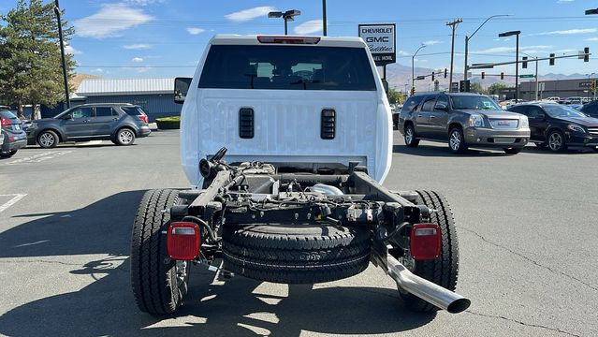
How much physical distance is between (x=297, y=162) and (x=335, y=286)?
151cm

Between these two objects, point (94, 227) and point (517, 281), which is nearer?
point (517, 281)

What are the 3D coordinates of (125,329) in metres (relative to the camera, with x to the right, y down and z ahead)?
(-1.23, 1.15, 3.75)

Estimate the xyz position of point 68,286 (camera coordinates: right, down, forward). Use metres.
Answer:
(-2.05, 1.05, 4.67)

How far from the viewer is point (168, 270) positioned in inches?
142

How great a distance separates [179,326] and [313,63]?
3.18 meters

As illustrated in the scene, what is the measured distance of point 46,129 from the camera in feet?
68.8

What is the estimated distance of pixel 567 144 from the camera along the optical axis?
1629 cm

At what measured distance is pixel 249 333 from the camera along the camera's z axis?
3675 millimetres

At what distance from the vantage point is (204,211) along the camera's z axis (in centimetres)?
326

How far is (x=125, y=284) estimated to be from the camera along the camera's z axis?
4.71 metres

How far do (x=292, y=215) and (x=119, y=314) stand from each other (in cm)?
166

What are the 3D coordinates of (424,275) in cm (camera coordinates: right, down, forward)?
(89, 76, 372)

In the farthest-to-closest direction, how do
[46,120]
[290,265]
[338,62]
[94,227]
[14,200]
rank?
[46,120], [14,200], [94,227], [338,62], [290,265]

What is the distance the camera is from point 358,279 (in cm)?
485

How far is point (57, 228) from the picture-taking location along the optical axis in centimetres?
690

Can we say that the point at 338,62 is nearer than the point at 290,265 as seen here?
No

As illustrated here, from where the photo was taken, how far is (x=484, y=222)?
7.14 meters

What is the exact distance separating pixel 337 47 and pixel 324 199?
262cm

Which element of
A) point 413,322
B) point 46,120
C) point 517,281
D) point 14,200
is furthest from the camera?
point 46,120

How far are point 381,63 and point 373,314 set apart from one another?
30698 millimetres

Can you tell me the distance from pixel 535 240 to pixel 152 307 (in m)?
4.58

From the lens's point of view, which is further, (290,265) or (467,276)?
(467,276)
